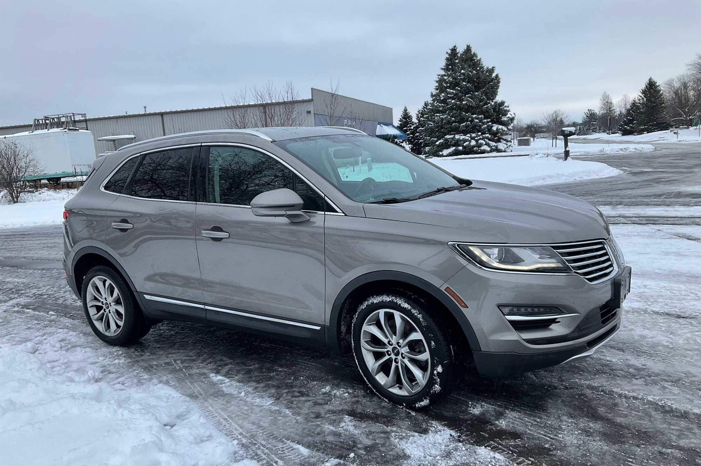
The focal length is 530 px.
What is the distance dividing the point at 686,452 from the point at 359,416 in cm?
180

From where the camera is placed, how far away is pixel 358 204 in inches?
136

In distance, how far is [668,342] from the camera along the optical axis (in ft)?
13.6

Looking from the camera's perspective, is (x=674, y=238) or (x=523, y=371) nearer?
(x=523, y=371)

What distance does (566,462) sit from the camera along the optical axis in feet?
9.01

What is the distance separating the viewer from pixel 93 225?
4.85 metres

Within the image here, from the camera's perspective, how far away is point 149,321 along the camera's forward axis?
4.79 metres

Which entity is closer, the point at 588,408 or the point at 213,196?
the point at 588,408

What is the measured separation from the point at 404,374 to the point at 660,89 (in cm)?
8845

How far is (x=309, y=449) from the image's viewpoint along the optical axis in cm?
301

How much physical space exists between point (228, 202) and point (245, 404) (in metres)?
1.47

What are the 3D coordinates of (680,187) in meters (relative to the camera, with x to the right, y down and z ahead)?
(8.61, -1.19, 13.84)

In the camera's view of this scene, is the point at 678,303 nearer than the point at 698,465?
No

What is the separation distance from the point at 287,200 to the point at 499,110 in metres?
37.5

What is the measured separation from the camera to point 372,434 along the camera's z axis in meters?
3.13

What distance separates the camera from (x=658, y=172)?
1900 centimetres

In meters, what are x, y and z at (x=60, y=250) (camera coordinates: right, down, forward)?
(-5.61, 0.34, 10.23)

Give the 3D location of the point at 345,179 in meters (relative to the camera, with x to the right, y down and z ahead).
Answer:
(-0.04, -0.38, 3.74)

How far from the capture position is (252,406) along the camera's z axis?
3.55 metres

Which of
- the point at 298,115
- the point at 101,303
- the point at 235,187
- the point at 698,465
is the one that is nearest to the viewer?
the point at 698,465

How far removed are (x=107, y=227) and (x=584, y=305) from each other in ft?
12.9

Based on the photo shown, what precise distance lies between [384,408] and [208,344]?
2.05 meters

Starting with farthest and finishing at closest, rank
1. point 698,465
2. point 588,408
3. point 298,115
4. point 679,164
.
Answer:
point 298,115
point 679,164
point 588,408
point 698,465
